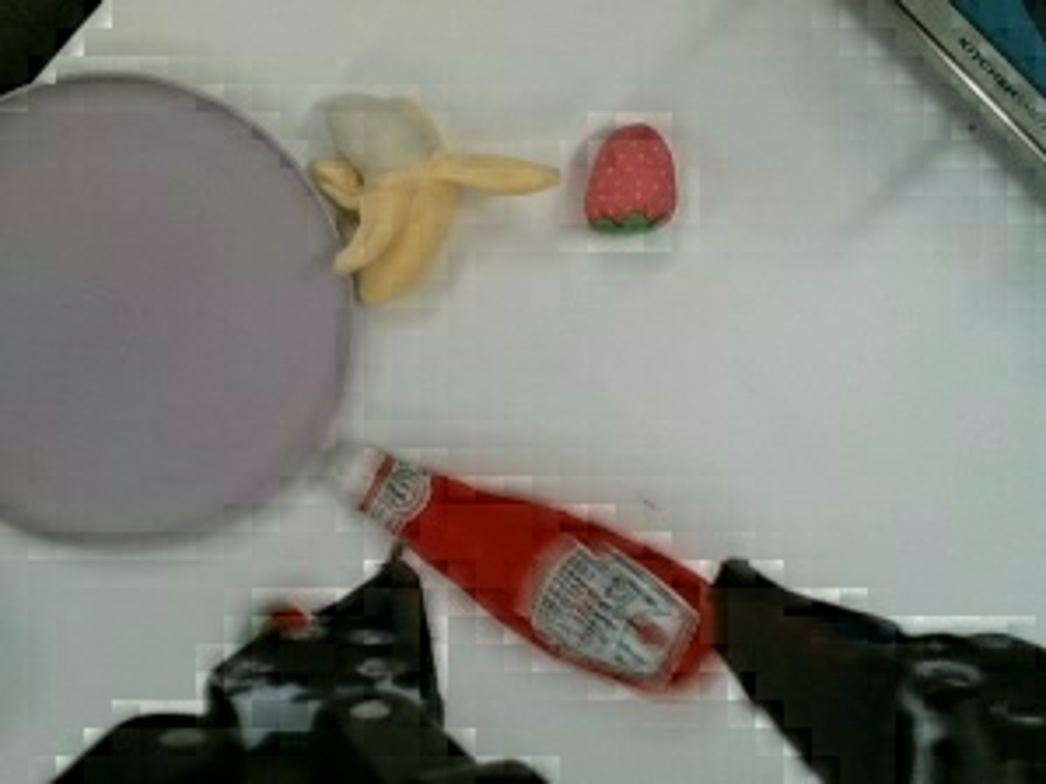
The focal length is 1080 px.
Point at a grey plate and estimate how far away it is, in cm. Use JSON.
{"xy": [113, 302], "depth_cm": 56.7}
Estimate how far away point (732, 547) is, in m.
0.59
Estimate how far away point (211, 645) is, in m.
0.58
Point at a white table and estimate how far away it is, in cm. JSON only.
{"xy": [834, 404], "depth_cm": 60.0}
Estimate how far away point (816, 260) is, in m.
0.60
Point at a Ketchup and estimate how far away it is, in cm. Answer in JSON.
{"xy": [536, 586], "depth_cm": 56.0}
